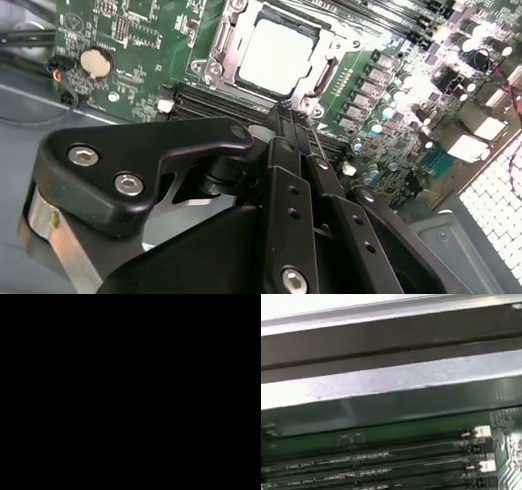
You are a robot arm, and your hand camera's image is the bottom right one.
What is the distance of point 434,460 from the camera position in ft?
0.789

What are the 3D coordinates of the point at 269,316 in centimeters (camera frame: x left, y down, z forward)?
(8.7, -5.3, 28.2)

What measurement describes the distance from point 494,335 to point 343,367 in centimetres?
3.8

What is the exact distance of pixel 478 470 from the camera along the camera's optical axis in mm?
233

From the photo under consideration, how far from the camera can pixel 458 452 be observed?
240 millimetres

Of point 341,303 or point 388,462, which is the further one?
point 341,303

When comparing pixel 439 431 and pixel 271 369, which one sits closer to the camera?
pixel 271 369

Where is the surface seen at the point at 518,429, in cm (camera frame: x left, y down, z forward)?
(-8.1, 2.4, 24.8)

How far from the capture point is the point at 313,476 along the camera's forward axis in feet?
0.775

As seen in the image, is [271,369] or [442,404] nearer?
[271,369]

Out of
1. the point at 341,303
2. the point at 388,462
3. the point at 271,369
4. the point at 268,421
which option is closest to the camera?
the point at 271,369

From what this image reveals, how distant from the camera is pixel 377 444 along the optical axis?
0.792 feet

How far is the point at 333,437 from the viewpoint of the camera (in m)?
0.242

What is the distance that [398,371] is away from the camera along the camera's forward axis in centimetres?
9.9

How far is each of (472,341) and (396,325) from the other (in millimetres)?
20

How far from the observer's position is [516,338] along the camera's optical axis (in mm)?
101

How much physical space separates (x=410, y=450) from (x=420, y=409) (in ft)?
0.126

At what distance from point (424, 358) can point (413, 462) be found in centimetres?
15.0

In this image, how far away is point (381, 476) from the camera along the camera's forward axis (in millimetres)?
237

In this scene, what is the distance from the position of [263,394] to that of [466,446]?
16.7cm

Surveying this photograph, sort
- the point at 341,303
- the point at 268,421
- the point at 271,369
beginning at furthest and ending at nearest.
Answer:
the point at 341,303 → the point at 268,421 → the point at 271,369

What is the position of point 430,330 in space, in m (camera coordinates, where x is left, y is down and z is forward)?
(-0.009, -0.015, 0.100)
